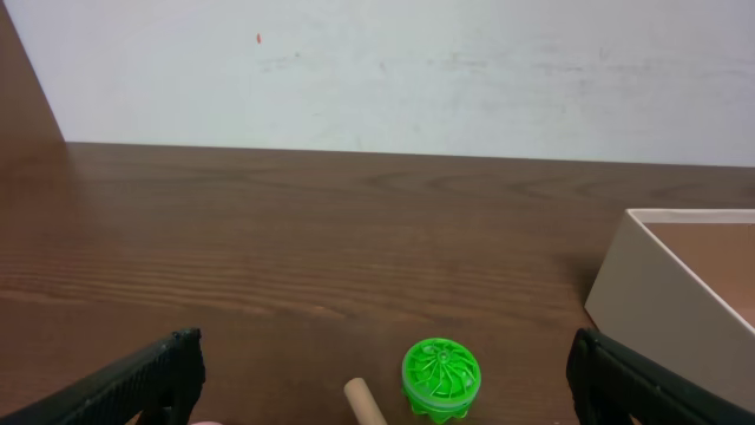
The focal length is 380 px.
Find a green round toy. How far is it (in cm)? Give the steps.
Pixel: (441, 377)
Opposite edges: (403, 361), (474, 397)
Size in the image = sqrt((474 - 403)**2 + (397 - 361)**2) = 80 px
True size ~ 4.9 cm
Distance from the camera = focal length * true size / size in the image = 380 * 4.9 / 80 = 23.3 cm
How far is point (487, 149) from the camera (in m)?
0.600
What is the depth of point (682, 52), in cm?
51.4
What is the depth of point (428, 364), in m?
0.249
